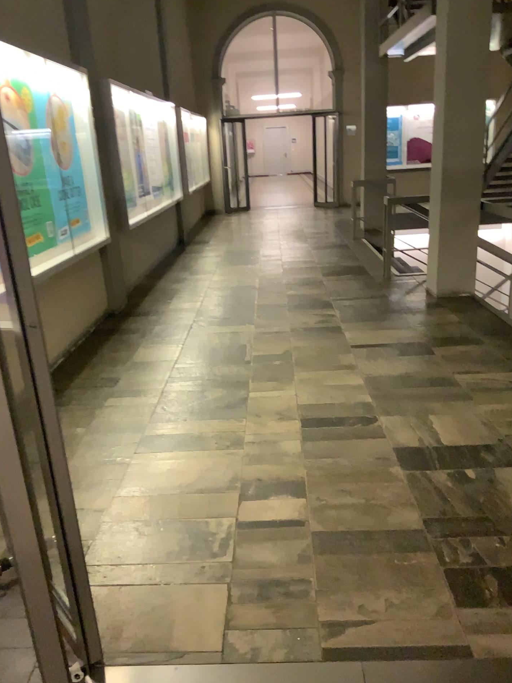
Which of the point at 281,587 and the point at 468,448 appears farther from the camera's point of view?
the point at 468,448

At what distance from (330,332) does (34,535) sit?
3.51 m

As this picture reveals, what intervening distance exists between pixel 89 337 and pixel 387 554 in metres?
3.52

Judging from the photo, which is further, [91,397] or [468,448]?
[91,397]

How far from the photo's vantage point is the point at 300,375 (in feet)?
12.8

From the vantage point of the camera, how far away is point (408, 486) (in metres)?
2.58

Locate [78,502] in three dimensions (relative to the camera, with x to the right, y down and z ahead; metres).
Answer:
(-0.81, 0.73, 2.61)

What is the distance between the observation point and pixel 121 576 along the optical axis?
6.97ft

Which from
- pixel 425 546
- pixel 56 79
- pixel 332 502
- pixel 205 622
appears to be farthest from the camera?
pixel 56 79

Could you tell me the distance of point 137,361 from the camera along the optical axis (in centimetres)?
438

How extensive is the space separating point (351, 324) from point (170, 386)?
178 centimetres

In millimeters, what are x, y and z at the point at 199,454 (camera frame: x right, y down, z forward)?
(-288, 580, 2975)

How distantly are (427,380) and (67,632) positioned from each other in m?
2.67

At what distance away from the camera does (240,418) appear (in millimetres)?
3343

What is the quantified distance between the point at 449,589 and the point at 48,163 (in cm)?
386

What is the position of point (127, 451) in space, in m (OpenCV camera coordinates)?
(-0.68, 0.58, 3.05)

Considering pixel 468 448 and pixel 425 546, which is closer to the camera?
pixel 425 546

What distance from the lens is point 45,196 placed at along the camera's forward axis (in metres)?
4.28

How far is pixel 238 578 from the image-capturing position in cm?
208

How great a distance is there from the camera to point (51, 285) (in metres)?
4.26

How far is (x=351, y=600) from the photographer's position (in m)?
1.95

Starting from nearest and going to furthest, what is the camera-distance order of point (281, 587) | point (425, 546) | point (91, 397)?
point (281, 587), point (425, 546), point (91, 397)

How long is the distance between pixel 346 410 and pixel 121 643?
6.19 ft
